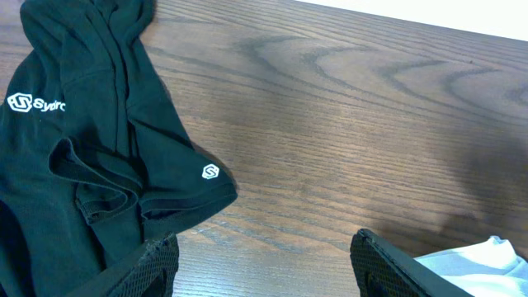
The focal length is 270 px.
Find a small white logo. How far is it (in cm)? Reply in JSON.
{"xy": [21, 102], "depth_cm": 29.5}
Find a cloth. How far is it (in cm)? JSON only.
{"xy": [483, 267], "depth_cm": 30.9}
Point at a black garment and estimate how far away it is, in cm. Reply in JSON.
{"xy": [109, 182], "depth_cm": 26.1}
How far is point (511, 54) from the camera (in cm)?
41.5
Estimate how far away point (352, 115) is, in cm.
35.6
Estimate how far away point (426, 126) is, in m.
0.363
